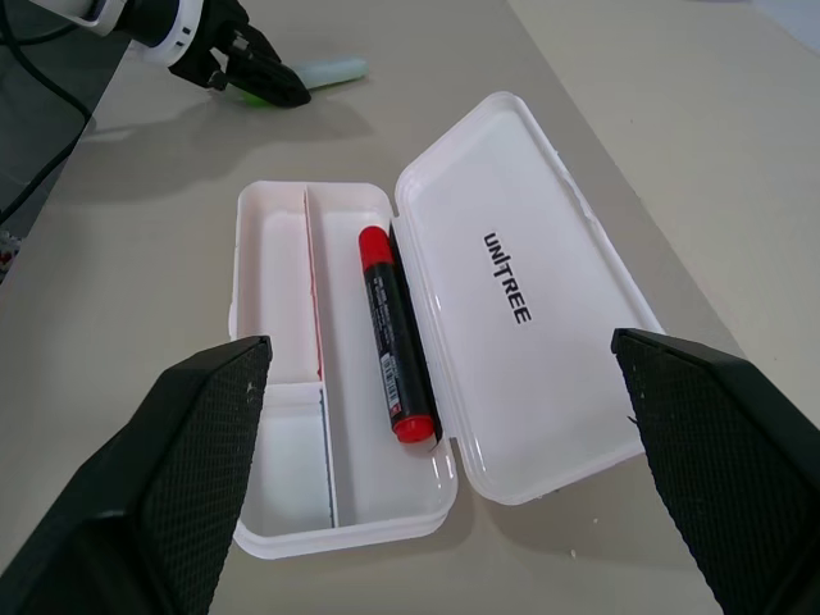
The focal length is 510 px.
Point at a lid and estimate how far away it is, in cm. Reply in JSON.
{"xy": [522, 288], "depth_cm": 22.0}
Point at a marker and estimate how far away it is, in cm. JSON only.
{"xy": [411, 419], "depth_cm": 21.1}
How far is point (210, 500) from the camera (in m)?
0.071
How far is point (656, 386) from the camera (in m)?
0.087
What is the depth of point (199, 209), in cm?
29.8
